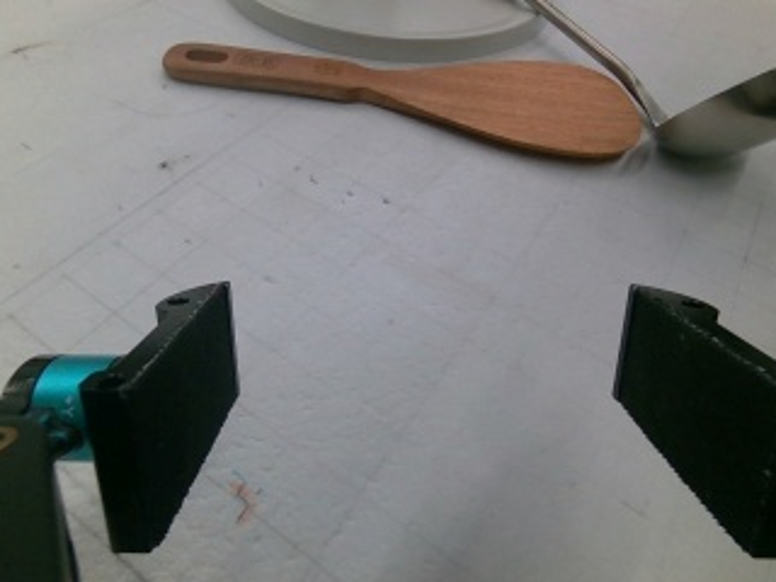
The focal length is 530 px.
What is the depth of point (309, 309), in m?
0.172
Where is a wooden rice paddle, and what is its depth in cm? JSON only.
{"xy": [549, 107], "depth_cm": 24.4}
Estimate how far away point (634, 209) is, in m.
0.215
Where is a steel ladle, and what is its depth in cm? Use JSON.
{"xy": [760, 110], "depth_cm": 19.8}
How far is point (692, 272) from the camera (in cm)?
19.6
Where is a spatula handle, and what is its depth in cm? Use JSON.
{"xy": [219, 66], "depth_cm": 24.2}
